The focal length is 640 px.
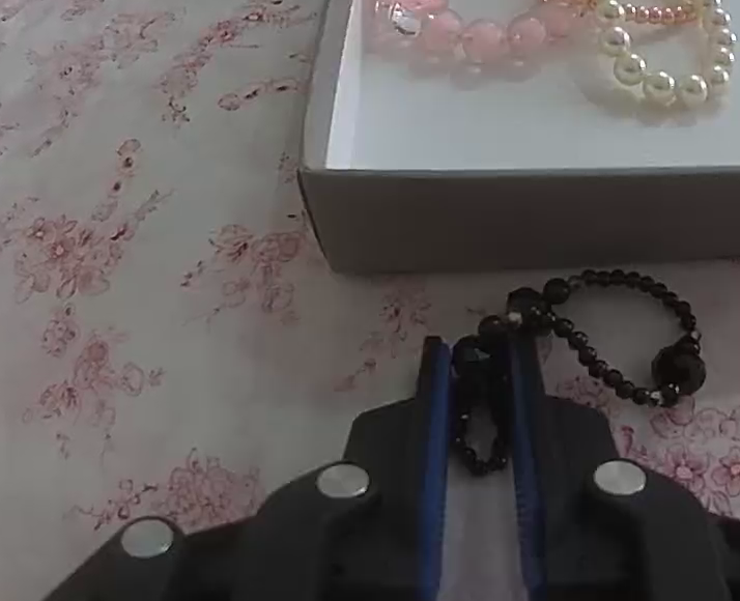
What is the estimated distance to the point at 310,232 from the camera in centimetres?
15.8

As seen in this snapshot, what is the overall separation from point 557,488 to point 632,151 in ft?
0.362

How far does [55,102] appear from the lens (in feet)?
0.676

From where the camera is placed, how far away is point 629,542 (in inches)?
2.66

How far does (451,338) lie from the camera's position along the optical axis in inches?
5.42

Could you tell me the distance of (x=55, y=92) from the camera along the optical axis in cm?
20.9

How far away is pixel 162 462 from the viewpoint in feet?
0.433

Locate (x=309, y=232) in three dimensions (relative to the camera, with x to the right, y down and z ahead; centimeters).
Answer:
(-1.5, -1.7, 15.8)

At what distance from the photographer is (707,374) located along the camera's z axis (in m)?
0.123

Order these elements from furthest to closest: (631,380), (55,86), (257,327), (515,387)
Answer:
(55,86)
(257,327)
(631,380)
(515,387)

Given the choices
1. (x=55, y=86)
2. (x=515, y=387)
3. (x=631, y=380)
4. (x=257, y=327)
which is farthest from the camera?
(x=55, y=86)

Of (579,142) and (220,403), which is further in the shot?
(579,142)

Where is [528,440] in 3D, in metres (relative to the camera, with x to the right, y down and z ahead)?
(0.022, 0.020, 0.087)

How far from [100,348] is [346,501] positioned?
0.318ft

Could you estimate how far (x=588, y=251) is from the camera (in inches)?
5.22

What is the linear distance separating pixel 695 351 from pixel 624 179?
0.042m

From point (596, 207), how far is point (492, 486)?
2.32 inches

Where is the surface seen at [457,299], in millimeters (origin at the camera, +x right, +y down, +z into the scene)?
(20, 0, 143)

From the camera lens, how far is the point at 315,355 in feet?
0.461

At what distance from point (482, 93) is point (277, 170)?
0.062 m

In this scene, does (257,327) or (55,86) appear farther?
(55,86)

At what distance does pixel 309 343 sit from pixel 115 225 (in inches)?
2.77

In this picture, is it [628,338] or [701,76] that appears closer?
[628,338]
